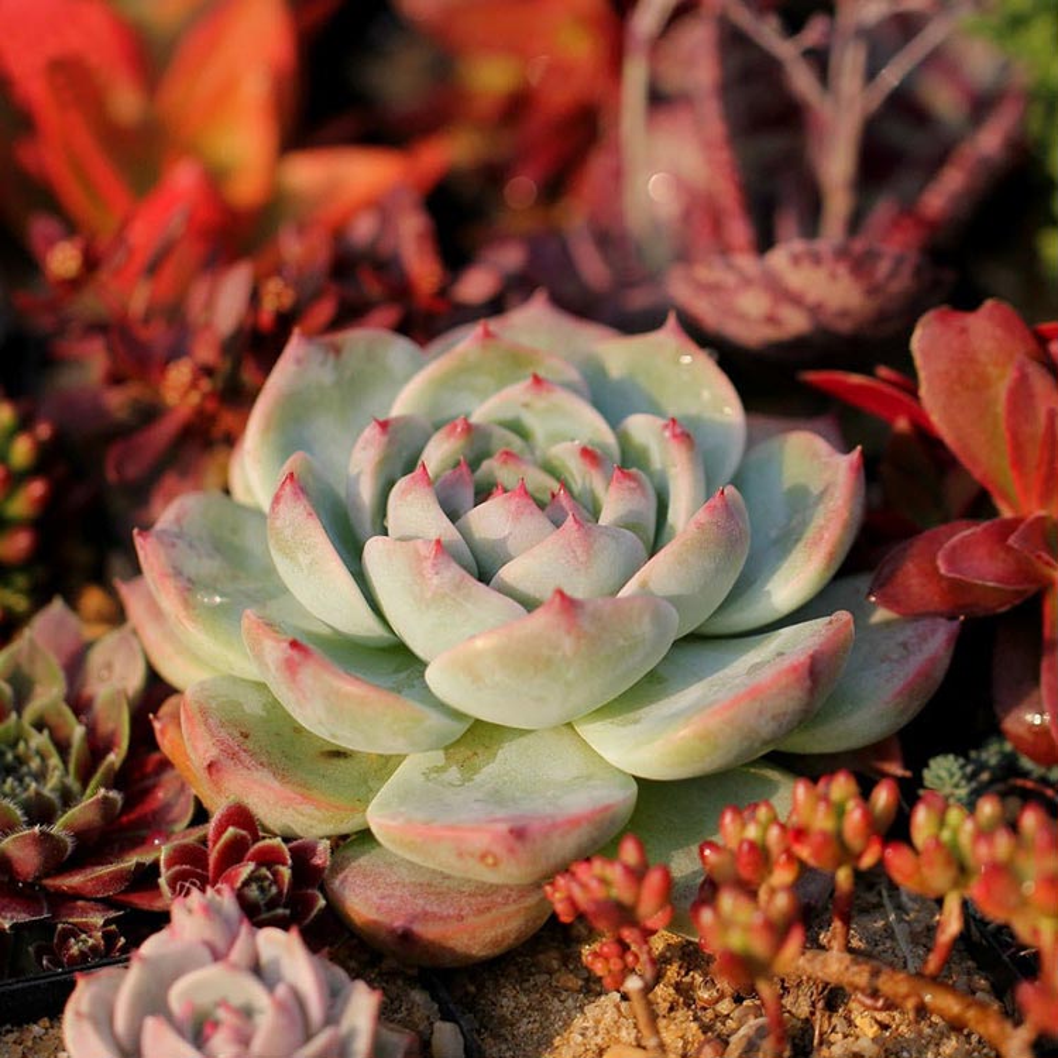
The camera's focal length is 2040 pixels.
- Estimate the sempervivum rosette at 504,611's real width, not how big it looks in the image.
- The width across the sempervivum rosette at 504,611 works out to 9.6 centimetres.
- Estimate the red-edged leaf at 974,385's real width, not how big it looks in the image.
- The width across the red-edged leaf at 974,385 works out to 1.7 centimetres.
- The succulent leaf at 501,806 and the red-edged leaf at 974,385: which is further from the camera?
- Comparing the red-edged leaf at 974,385 and the succulent leaf at 501,806, the more distant object is the red-edged leaf.
